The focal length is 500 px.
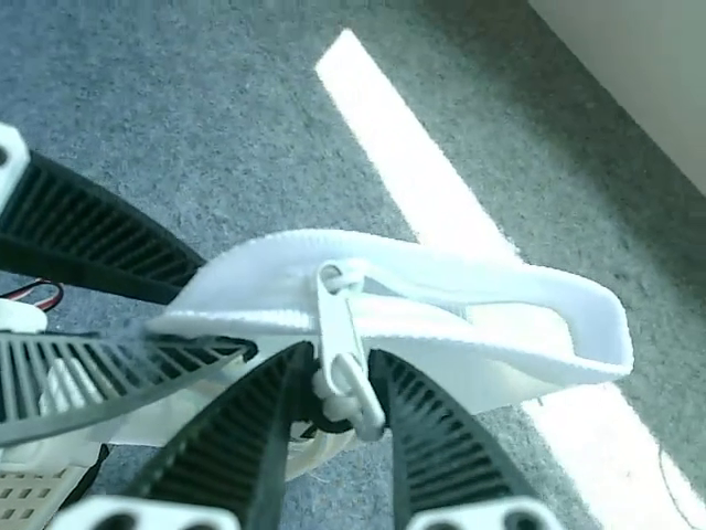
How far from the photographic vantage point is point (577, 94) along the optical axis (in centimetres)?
47.9

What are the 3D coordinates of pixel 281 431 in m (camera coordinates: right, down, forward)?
(-0.017, 0.033, 0.100)

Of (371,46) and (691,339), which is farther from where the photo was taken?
(371,46)

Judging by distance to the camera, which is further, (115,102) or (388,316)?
(115,102)

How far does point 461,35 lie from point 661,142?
0.214m

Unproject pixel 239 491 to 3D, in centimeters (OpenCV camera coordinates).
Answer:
(-2.1, 3.7, 8.2)

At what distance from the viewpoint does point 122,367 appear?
0.115 metres

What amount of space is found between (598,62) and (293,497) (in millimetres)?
472

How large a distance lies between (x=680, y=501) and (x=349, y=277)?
0.320 meters

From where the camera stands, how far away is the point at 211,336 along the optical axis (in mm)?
148

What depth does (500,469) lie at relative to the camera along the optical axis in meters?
0.086

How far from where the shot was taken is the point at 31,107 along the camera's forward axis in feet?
1.205

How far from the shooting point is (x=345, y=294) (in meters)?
0.139

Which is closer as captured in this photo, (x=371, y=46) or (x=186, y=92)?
(x=186, y=92)

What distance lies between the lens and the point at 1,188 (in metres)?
0.106

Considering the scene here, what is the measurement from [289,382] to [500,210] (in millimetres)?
324

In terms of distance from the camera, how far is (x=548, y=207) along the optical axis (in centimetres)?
41.4
